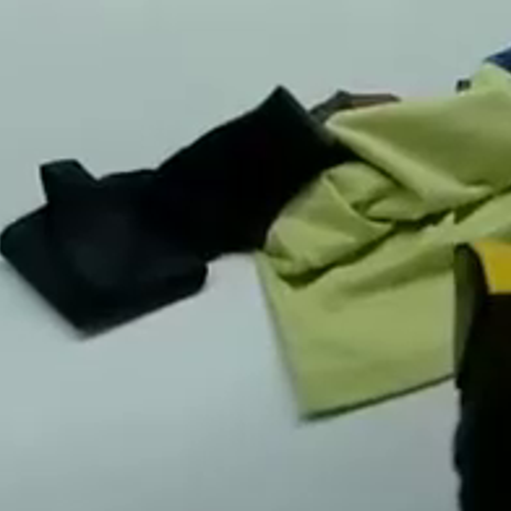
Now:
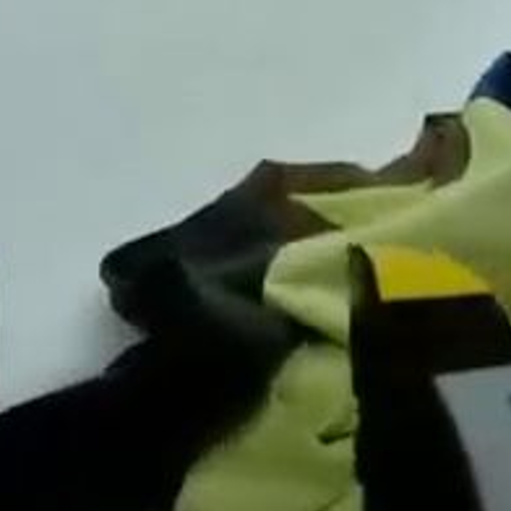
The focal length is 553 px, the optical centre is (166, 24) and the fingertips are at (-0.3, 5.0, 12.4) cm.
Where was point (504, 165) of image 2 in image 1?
[484, 90]
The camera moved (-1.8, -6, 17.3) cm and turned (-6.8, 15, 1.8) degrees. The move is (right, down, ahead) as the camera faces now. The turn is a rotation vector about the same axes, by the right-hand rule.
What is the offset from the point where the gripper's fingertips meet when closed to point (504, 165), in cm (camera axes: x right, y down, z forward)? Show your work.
Same point in image 1: (484, 90)
Lens distortion: large, but it mostly cancels out here
Corrected for the turn = (484, 90) rotated by (6.8, -15, -1.8) degrees = (313, 14)
Disparity in x = 313 - 504 = -191 px
Pixels from centre = 313 - 166 = 147 px
Depth = (focal length · move right - pixels from centre · move ahead) / disparity = (553 · (-1.8) - 147 · 17.3) / (-191) = (-995.4 - 2543.1) / (-191) = -3538.5 / (-191) = 18.5 cm
Right of the camera ≈ 13.5 cm
Down from the camera ≈ 5.6 cm
From the fingertips = (right, down, depth) - fingertips = (13.5, 5.6, 18.5) - (-0.3, 5.0, 12.4) = (13.8, 0.6, 6.1) cm
Between the fingers? no
